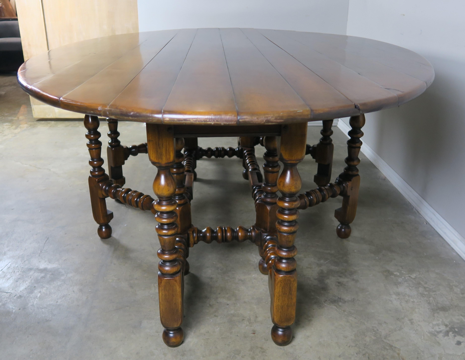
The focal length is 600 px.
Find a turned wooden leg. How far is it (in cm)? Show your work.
Pixel: (167, 233)
Opposite edges: (159, 125), (172, 347)
Apparent size = √((172 − 159)² + (347 − 125)²) = 222 px
True size ≈ 69.0 cm
Depth = focal length × true size ÷ apparent size = 600 × 69.0 ÷ 222 = 186.5 cm
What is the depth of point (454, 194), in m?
2.528
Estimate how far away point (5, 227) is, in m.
2.686
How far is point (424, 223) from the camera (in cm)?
271.0
